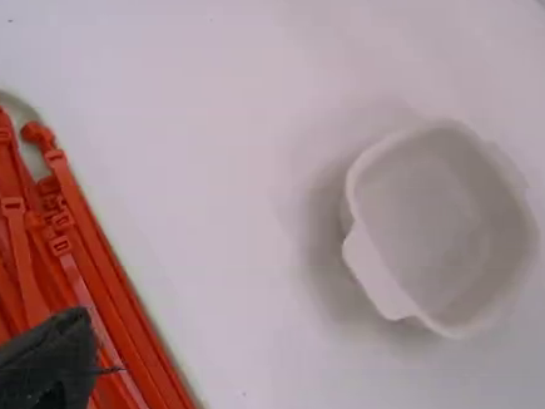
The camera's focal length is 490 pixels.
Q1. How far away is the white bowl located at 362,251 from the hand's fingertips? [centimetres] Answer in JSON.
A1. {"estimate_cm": 20.7}

